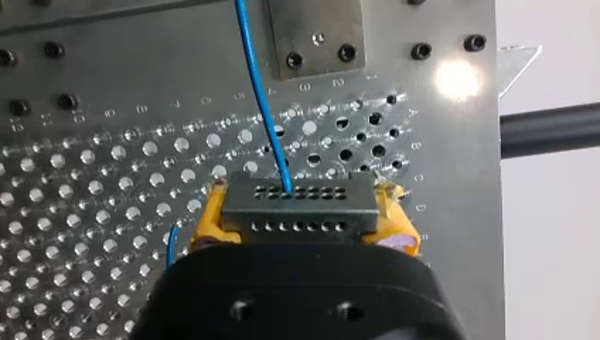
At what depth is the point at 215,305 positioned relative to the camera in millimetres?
75

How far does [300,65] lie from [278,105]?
3.0 centimetres

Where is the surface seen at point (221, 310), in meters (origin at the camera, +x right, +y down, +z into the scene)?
(-0.014, 0.022, 0.074)

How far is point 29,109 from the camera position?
266mm

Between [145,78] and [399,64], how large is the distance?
158 millimetres

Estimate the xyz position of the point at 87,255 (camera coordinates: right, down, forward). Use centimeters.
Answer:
(-14.6, 5.0, 29.1)

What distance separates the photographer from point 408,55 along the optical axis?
0.268 meters

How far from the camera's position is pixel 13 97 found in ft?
0.873

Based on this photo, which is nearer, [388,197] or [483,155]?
[388,197]

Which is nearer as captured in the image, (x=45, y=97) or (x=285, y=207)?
(x=285, y=207)

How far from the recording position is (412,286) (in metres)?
0.080

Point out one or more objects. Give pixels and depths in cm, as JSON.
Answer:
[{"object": "connector", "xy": [297, 203], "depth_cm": 11.8}, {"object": "desk", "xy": [106, 213], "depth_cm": 28.3}]

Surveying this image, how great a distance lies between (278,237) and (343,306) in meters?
0.046

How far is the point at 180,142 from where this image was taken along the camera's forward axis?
0.888 feet

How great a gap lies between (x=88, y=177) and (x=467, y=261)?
261 millimetres

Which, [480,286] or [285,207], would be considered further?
[480,286]

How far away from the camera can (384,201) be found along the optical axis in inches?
4.98

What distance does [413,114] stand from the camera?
0.907ft
